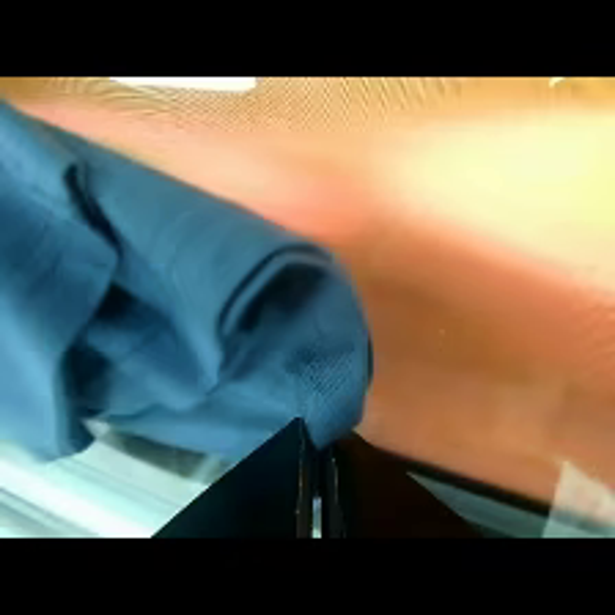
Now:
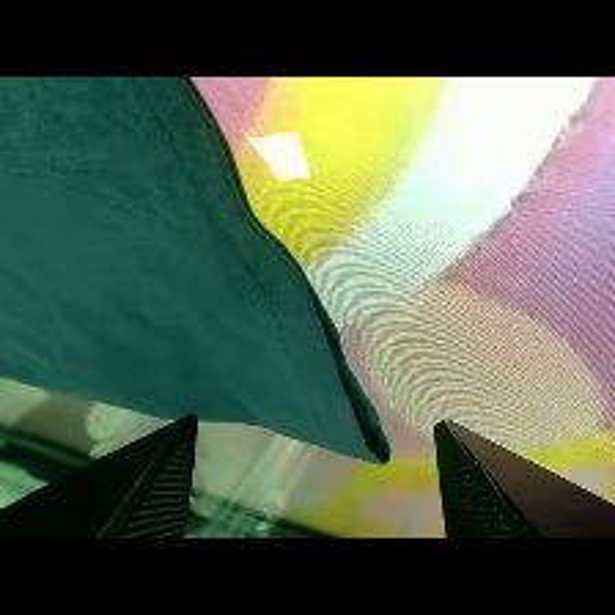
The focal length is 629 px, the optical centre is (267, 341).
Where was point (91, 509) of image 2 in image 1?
on the gripper
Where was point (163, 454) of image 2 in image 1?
on the gripper
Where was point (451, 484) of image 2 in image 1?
on the gripper
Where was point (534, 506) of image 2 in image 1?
on the gripper
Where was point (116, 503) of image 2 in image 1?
on the gripper
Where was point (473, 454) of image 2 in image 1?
on the gripper
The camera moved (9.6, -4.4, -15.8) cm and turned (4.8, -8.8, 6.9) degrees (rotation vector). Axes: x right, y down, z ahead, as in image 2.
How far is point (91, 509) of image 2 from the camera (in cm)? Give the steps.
Match in image 1: it moves with the camera, so can't triangulate
Depth ≈ 11.0 cm
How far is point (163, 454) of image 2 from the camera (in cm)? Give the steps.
Match in image 1: it moves with the camera, so can't triangulate
Depth ≈ 14.0 cm
